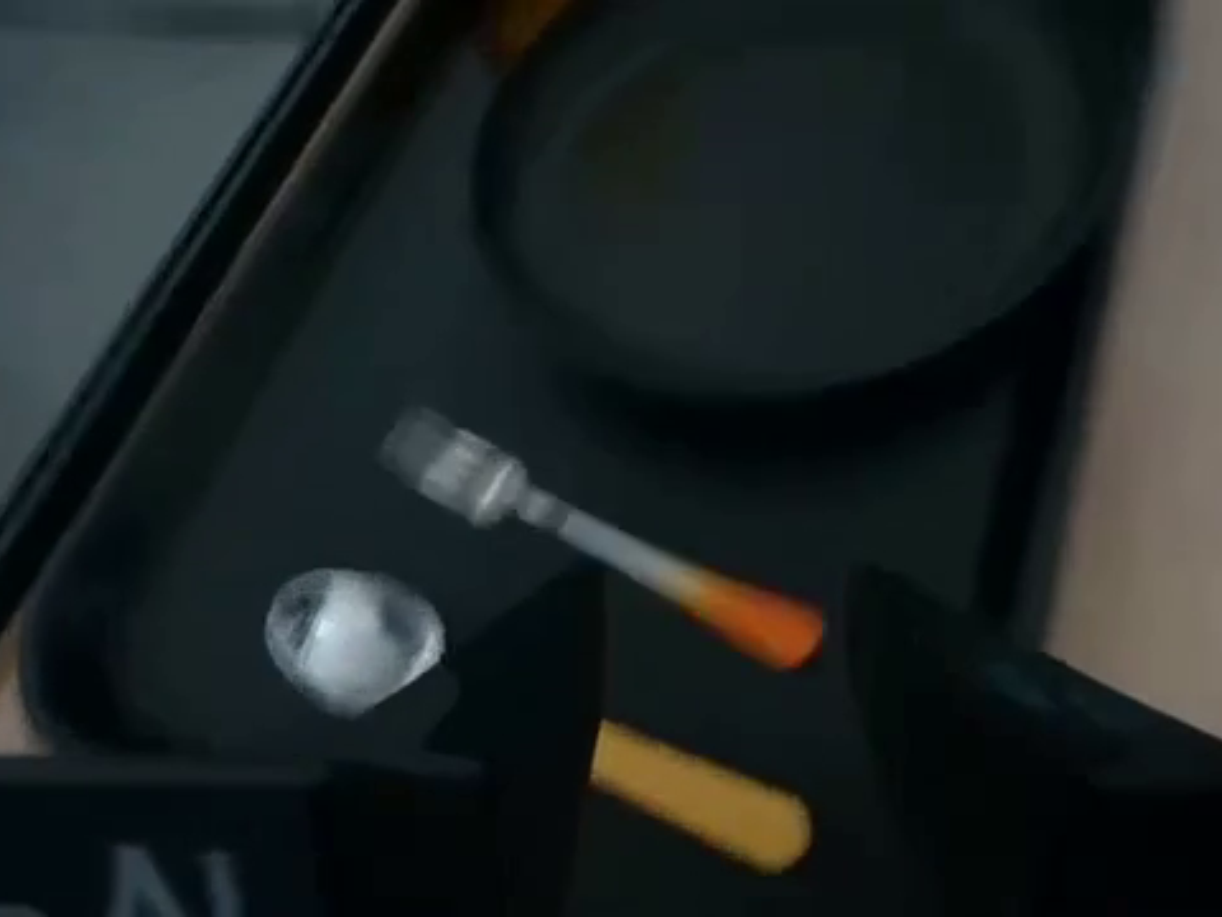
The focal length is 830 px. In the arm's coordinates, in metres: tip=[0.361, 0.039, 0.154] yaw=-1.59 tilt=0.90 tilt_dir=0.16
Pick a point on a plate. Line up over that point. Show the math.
Plate: at (800, 177)
Spot straight below the gripper: (822, 798)
Error right in the image ≈ 0.015 m, ignoring height (the point only appears left of the landing spot because of the viewpoint)
Error up in the image ≈ 0.243 m
Image right, in the arm's axes = (cos(yaw), sin(yaw)) = (cos(-1.59), sin(-1.59)) = (-0.019, -1.000)
Image up, in the arm's axes = (-sin(yaw), cos(yaw)) = (1.000, -0.019)
Move = error right · image right + error up · image up = 0.015 · (-0.019, -1.000) + 0.243 · (1.000, -0.019) = (0.243, -0.020) m
Target = tip + move = (0.361, 0.039) + (0.243, -0.020) = (0.604, 0.019) m
Distance to move = √(0.243² + (-0.020)²) = 0.244 m
Lined up before moving (within 0.02 m)? 0.244 ≥ 0.02, so no
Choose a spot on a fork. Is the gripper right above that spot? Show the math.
Fork: at (596, 541)
Spot straight below the gripper: (822, 798)
Error right in the image ≈ -0.073 m
Error up in the image ≈ 0.089 m
Image right, in the arm's axes = (cos(yaw), sin(yaw)) = (cos(-1.59), sin(-1.59)) = (-0.019, -1.000)
Image up, in the arm's axes = (-sin(yaw), cos(yaw)) = (1.000, -0.019)
Move = error right · image right + error up · image up = -0.073 · (-0.019, -1.000) + 0.089 · (1.000, -0.019) = (0.090, 0.071) m
Target = tip + move = (0.361, 0.039) + (0.090, 0.071) = (0.451, 0.110) m
Distance to move = √(0.090² + 0.071²) = 0.115 m
Lined up (within 0.02 m)? 0.115 ≥ 0.02, so no
